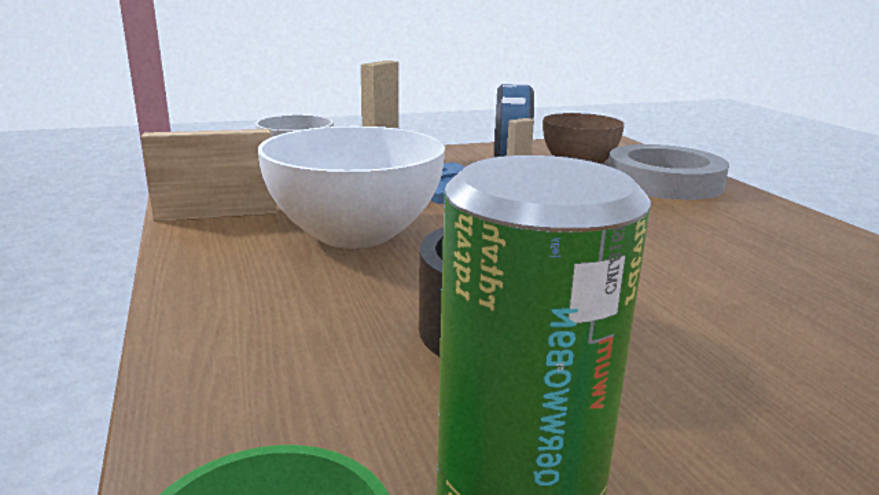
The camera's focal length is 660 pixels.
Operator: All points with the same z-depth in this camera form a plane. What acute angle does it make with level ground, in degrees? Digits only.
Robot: 67
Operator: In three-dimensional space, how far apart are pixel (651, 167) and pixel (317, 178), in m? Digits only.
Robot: 0.330
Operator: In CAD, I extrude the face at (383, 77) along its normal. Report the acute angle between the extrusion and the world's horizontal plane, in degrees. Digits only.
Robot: 0
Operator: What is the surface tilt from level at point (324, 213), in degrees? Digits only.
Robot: 65
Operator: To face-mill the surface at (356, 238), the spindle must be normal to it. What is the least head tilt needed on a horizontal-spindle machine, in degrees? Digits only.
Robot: 45
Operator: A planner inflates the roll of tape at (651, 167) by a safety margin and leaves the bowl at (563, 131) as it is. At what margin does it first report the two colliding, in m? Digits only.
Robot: 0.007
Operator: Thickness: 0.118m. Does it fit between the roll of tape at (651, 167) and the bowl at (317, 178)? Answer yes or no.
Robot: Yes.
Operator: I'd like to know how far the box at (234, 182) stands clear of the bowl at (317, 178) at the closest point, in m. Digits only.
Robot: 0.014
